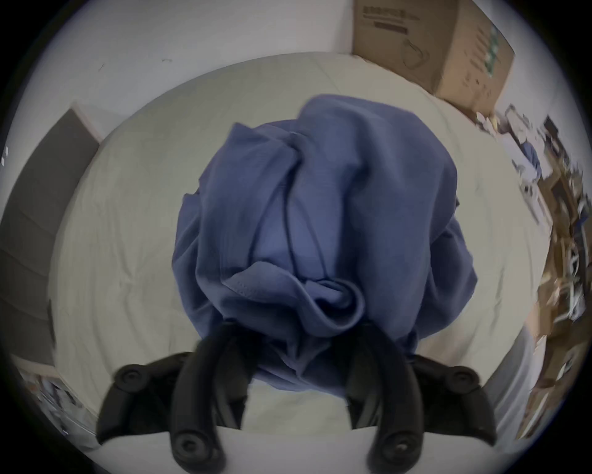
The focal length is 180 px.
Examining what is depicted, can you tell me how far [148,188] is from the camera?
21.6 centimetres

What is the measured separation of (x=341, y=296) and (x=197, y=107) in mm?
540

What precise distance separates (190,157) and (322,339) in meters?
0.310

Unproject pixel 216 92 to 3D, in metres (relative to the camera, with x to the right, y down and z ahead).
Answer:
(-0.246, -0.449, 0.378)

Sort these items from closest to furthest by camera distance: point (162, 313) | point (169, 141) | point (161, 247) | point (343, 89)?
point (162, 313) < point (161, 247) < point (169, 141) < point (343, 89)

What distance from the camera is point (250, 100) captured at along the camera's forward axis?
0.319 meters

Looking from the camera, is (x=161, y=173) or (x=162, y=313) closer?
(x=162, y=313)

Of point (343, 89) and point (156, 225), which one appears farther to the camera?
point (343, 89)

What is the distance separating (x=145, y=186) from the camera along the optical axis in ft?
0.717

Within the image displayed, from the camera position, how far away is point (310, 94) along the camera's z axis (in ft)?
1.060

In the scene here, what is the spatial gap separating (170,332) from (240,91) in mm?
547

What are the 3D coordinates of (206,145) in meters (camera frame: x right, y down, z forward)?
(-0.155, -0.158, 0.249)

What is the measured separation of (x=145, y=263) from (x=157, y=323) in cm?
7.6

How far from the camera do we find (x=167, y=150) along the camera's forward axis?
0.845ft

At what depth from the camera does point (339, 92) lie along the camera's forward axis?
332mm

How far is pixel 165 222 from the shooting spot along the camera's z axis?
0.611ft

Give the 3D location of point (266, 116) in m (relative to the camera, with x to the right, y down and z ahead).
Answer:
(-0.056, -0.230, 0.278)

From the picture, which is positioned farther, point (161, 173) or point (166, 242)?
point (161, 173)

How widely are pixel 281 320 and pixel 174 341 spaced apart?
136 mm

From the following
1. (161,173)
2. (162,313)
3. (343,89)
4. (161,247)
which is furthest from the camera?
(343,89)

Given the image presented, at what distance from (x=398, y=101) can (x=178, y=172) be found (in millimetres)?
565

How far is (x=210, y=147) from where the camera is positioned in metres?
0.245

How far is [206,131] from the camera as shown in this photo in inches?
10.62
